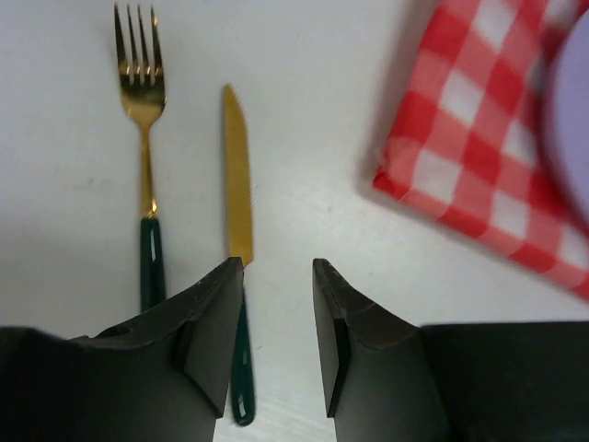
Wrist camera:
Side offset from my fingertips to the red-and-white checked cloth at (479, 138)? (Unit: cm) right: 12.6
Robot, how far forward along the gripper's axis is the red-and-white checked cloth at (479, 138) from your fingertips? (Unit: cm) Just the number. 11.0
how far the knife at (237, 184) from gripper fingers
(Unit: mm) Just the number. 78
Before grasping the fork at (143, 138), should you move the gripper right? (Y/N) N
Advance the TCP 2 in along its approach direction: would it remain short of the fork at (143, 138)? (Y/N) Y
